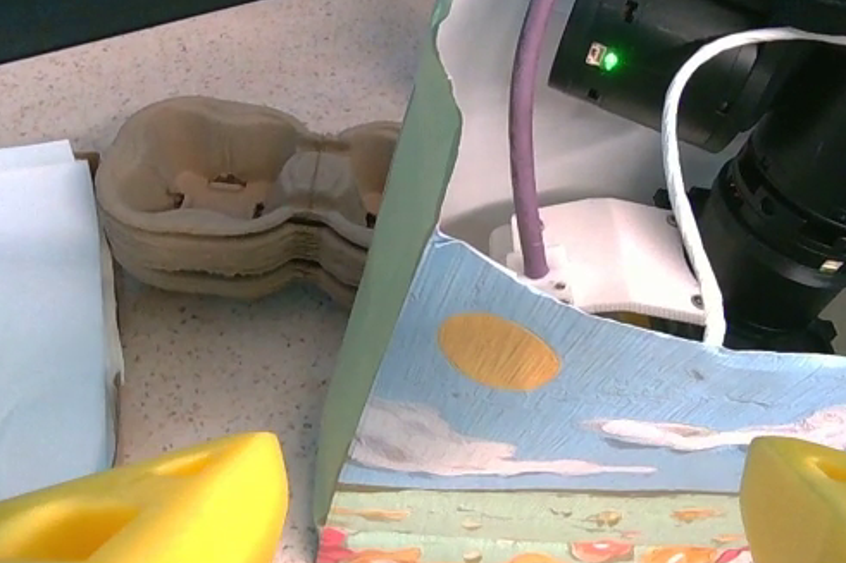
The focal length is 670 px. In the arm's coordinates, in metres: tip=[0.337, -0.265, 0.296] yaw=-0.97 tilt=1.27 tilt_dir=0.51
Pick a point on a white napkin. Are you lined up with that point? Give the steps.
White napkin: at (21, 310)
Spot straight below the gripper: below the picture
Offset right in the picture ≈ -0.181 m
Offset up in the picture ≈ 0.155 m
Picture right, in the arm's axes = (cos(yaw), sin(yaw)) = (cos(-0.97), sin(-0.97)) = (0.565, -0.825)
Picture up, in the arm's axes = (-sin(yaw), cos(yaw)) = (0.825, 0.565)
Move = offset right × picture right + offset up × picture up = -0.181 × (0.565, -0.825) + 0.155 × (0.825, 0.565) = (0.026, 0.237) m
New position = tip + move = (0.337, -0.265) + (0.026, 0.237) = (0.363, -0.028) m
Length of the move = √(0.026² + 0.237²) = 0.238 m
Lined up (within 0.02 m)? 0.238 ≥ 0.02, so no
